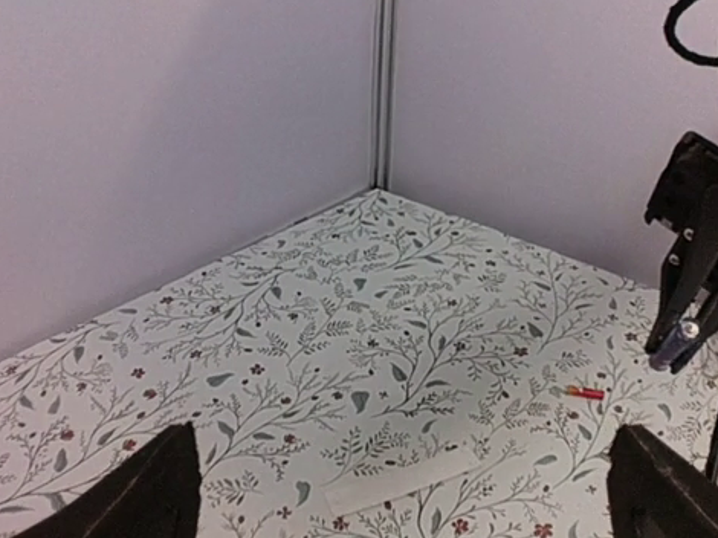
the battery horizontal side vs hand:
Right
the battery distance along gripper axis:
7.6 centimetres
